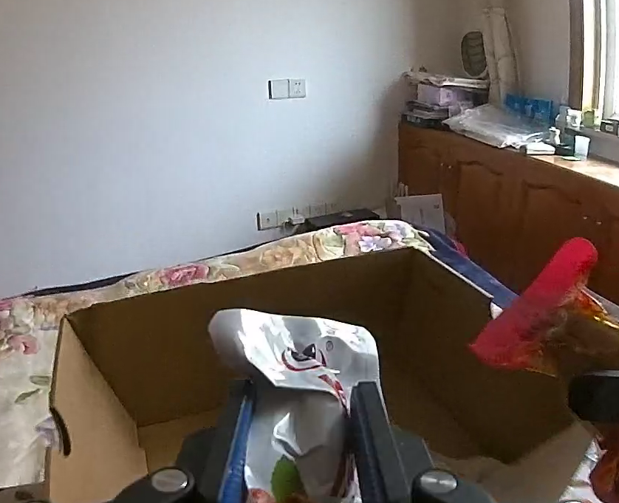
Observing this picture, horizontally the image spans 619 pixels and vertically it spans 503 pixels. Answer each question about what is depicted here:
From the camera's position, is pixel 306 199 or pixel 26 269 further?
pixel 306 199

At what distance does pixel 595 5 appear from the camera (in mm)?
1451

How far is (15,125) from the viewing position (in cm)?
146.9

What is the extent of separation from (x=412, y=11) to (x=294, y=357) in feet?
7.56

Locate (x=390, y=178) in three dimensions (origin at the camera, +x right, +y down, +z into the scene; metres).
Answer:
(0.416, -0.379, 2.302)

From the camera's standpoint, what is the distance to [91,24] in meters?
1.47

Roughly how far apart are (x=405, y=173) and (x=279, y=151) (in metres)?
0.66

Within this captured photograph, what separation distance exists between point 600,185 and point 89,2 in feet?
6.37

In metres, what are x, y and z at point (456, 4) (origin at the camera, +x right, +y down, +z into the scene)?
(0.777, -1.323, 2.073)

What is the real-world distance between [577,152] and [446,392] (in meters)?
1.55

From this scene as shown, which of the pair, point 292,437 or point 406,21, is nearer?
point 292,437

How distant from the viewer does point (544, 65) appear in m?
1.70

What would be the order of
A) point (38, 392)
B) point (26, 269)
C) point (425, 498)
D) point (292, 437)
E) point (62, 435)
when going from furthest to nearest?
point (26, 269) > point (38, 392) > point (62, 435) > point (292, 437) > point (425, 498)

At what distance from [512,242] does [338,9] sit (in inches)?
49.99

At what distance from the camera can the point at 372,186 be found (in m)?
2.28

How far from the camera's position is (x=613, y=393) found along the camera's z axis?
0.394 feet

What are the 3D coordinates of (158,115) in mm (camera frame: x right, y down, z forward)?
(-612, -559, 1724)

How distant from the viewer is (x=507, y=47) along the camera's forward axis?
1.78 meters

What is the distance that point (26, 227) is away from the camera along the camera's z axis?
162.7cm

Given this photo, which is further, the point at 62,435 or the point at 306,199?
the point at 306,199

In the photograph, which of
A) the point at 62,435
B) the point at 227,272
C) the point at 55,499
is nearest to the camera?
the point at 55,499

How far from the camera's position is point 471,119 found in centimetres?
180.0

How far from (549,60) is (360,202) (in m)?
1.17
